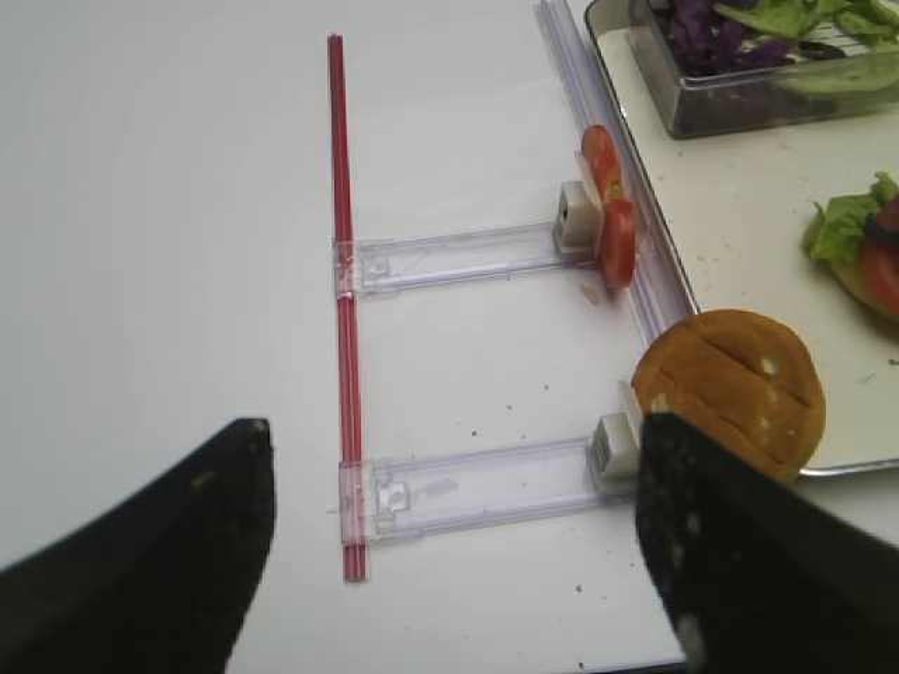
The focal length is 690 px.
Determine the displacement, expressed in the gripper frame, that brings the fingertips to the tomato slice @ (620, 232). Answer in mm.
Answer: right 86 / down 22 / forward 231
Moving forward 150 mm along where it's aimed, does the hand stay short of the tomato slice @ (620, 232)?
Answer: Yep
